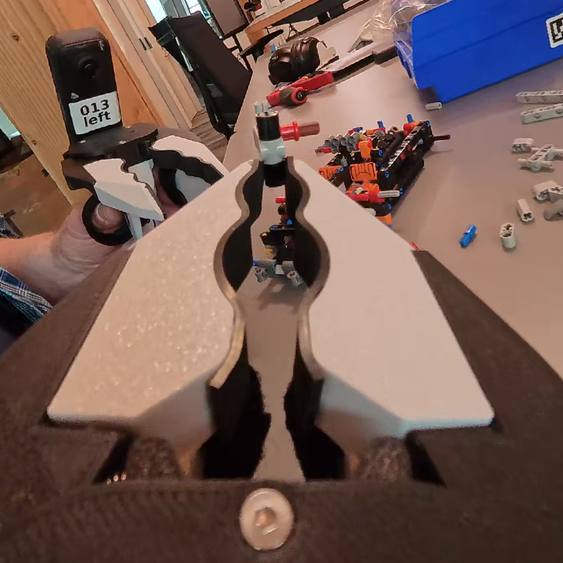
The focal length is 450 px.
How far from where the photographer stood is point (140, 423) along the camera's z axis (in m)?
0.07

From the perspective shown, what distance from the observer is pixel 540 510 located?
60 millimetres

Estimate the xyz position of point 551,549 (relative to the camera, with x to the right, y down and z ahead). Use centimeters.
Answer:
(2.8, 2.7, 5.4)

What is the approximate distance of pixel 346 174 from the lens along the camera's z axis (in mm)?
370

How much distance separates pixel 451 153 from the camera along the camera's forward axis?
0.39 m

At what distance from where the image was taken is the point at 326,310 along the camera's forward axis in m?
0.08

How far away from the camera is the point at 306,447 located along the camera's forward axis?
233 mm

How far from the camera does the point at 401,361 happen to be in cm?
7.5

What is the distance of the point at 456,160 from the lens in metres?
0.38

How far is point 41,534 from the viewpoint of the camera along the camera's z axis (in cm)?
5.3
